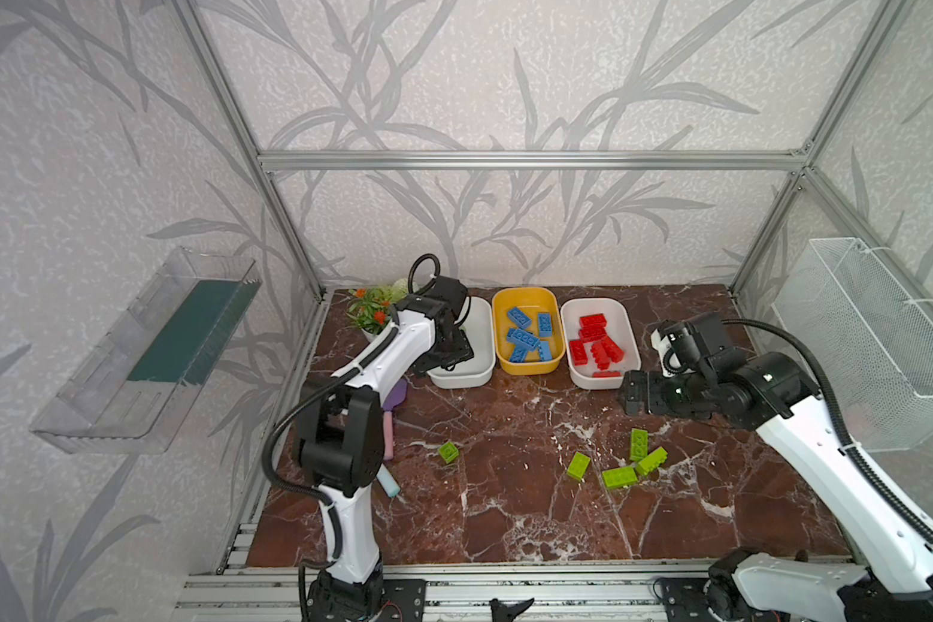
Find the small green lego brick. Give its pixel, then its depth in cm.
(579, 464), 90.1 cm
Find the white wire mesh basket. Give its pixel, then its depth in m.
(918, 392), 0.598 m
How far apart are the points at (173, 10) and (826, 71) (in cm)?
117.0
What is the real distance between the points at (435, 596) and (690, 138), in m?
1.04
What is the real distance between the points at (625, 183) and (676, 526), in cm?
74.2
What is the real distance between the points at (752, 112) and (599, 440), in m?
0.75
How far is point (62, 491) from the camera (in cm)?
56.7
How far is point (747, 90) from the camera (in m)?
0.87
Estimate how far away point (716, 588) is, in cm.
66.1
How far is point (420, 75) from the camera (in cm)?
84.9
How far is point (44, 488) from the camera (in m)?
0.54
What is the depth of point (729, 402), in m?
0.49
